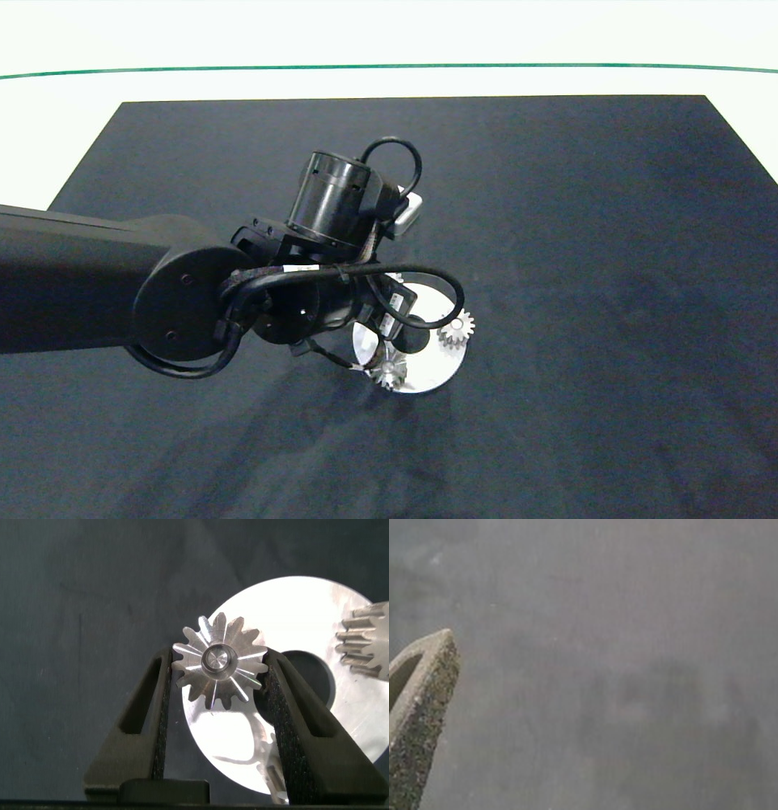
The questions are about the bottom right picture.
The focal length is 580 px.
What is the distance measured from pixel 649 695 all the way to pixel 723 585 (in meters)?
0.127

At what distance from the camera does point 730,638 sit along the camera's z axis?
481 millimetres

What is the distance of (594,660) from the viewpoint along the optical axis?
46.5 cm

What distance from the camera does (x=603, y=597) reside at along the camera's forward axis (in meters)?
0.489

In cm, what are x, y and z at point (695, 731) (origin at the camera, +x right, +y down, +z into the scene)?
(8.8, 5.2, 44.5)

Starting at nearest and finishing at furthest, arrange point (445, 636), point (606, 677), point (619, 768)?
point (445, 636)
point (619, 768)
point (606, 677)

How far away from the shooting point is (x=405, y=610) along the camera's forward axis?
18.67 inches

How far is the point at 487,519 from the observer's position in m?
0.515

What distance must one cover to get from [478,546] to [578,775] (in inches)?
8.52

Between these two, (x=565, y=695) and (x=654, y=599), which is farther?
(x=654, y=599)

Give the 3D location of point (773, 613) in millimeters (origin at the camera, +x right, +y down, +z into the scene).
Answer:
(167, -44, 494)

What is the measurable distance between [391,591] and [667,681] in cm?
23.5

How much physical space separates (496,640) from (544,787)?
0.125 m

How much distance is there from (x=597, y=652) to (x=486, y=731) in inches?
4.24

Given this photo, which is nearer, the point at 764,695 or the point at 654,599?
the point at 764,695

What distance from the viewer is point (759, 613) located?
0.493 metres

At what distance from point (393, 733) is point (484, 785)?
334 mm

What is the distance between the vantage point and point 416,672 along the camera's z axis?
110mm

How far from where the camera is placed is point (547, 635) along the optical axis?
1.548 feet

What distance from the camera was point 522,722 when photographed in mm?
440

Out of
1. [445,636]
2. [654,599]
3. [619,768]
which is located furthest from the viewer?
[654,599]

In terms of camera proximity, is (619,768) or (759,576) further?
(759,576)

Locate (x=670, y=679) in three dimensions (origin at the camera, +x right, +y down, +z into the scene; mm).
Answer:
(71, 12, 462)
